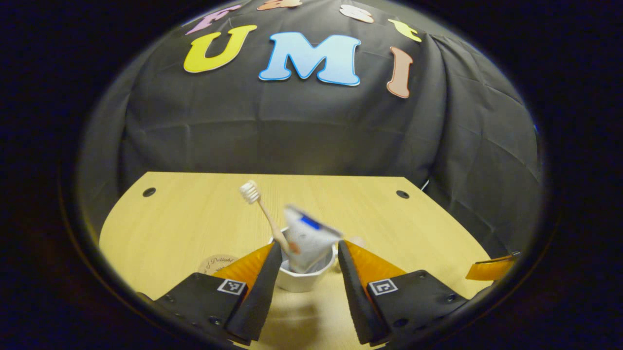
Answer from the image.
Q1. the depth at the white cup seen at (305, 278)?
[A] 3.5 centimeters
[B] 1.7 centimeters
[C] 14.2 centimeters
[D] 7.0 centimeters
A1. [C] 14.2 centimeters

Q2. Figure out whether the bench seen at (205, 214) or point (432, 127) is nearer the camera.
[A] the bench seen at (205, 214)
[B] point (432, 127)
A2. [A] the bench seen at (205, 214)

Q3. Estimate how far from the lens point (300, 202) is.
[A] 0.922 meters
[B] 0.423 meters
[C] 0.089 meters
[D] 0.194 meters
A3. [B] 0.423 meters

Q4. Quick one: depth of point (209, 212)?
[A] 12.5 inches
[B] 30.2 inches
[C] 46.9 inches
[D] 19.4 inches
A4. [A] 12.5 inches

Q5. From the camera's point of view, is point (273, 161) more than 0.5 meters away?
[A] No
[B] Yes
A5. [B] Yes

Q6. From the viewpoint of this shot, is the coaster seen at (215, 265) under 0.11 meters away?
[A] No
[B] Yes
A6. [A] No

